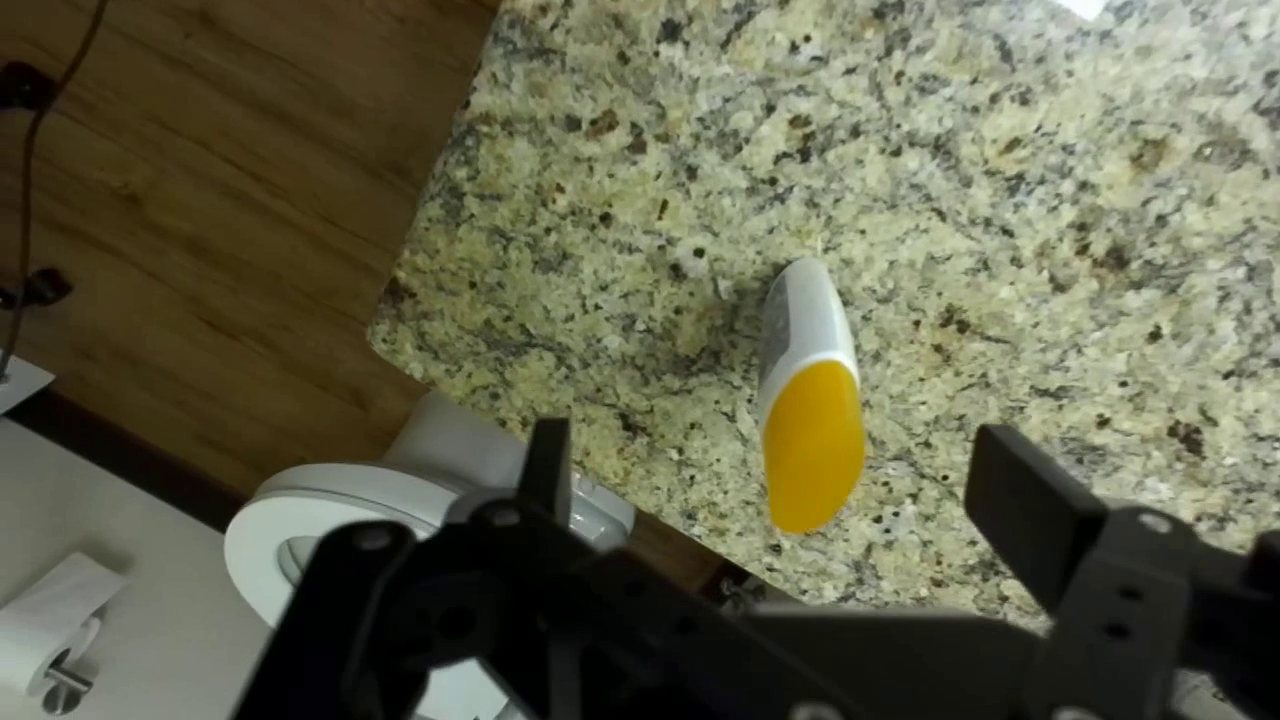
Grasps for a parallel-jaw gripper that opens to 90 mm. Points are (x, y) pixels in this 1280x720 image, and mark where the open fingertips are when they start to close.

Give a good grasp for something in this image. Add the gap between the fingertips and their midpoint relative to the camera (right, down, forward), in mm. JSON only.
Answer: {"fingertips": [[727, 396], [886, 433]], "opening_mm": 43, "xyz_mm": [45, 14, 197]}

